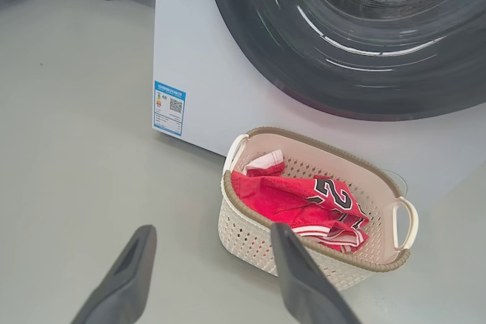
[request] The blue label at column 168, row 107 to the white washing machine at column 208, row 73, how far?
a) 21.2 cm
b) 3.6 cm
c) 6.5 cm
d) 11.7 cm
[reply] d
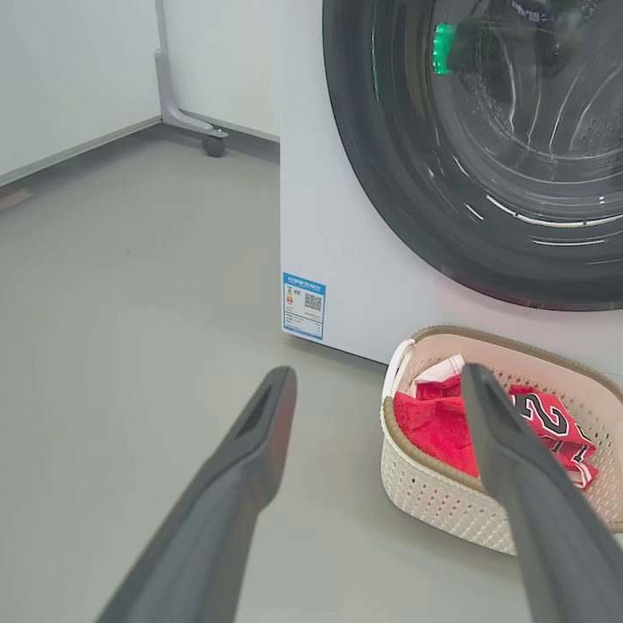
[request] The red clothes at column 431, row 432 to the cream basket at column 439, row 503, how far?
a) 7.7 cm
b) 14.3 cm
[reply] a
